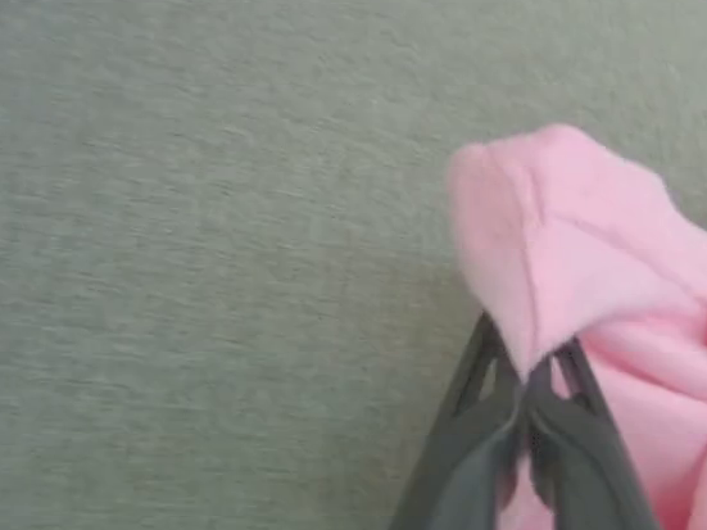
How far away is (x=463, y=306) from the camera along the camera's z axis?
17.6 cm

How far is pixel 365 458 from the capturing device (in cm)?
15.5

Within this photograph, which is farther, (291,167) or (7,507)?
(291,167)

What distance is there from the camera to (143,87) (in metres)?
0.195

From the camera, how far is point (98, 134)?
0.609ft

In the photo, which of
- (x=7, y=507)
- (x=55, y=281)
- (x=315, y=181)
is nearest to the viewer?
(x=7, y=507)

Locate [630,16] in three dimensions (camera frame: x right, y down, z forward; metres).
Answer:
(0.116, -0.107, 0.253)

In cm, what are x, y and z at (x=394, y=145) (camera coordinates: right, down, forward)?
(1.3, -3.7, 19.9)

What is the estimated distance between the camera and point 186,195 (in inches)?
7.10

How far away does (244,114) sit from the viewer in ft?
0.640

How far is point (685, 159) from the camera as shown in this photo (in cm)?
21.7

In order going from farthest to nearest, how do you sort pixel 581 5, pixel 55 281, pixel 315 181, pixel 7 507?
1. pixel 581 5
2. pixel 315 181
3. pixel 55 281
4. pixel 7 507

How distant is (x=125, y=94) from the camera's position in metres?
0.193

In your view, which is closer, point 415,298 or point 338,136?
point 415,298

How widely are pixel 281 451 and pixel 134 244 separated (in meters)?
0.063

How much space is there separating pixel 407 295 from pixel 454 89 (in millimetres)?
80

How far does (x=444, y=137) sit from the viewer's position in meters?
0.203

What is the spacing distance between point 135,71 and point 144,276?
0.065m

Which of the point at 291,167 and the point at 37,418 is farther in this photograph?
the point at 291,167

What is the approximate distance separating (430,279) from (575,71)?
4.33 inches

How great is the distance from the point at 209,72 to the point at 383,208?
65mm

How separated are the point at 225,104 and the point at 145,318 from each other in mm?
68

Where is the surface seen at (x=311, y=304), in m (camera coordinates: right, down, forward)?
(-0.010, 0.010, 0.171)
